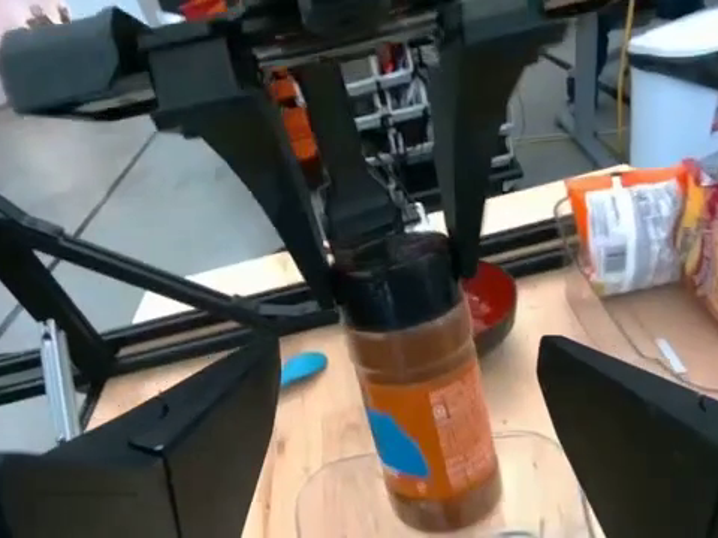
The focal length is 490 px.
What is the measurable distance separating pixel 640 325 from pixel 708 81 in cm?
165.5

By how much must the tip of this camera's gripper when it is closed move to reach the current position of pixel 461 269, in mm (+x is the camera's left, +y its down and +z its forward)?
(-22, -19, 46)

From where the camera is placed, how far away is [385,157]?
2103 mm

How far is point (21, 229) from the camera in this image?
0.475m

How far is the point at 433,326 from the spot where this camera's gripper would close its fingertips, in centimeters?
4.2

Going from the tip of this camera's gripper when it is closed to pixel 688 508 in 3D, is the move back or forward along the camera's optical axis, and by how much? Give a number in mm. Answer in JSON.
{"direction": "back", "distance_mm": 46}

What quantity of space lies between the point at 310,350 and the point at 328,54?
438 mm

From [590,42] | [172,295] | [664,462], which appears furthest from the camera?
[590,42]

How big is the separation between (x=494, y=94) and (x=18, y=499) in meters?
0.133

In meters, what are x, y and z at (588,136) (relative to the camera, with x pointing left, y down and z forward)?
(-1.139, -0.657, 2.380)

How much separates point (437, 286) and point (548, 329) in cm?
38.4

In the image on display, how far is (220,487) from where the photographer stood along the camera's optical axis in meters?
0.073

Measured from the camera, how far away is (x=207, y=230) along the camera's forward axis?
267.2 cm

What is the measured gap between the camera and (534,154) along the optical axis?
2451 millimetres

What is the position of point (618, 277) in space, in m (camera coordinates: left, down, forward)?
(-0.252, 0.008, 0.465)

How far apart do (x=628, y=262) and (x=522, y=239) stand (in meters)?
0.147

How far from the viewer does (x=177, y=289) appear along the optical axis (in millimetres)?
532

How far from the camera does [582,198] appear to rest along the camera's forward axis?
0.443 m

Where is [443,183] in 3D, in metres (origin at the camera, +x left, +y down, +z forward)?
(-0.028, -0.028, 0.159)

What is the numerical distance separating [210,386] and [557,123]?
2966mm

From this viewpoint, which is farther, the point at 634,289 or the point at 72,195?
the point at 72,195

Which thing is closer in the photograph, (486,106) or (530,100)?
(486,106)

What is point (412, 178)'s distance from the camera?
218.2 centimetres

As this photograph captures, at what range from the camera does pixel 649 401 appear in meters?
0.071

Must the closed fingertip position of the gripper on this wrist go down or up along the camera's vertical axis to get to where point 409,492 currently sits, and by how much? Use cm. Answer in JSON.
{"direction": "down", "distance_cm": 6.0}

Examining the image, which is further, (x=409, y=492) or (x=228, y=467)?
(x=409, y=492)

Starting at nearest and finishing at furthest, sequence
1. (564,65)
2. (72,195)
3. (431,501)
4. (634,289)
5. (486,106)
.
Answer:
(486,106), (431,501), (634,289), (564,65), (72,195)
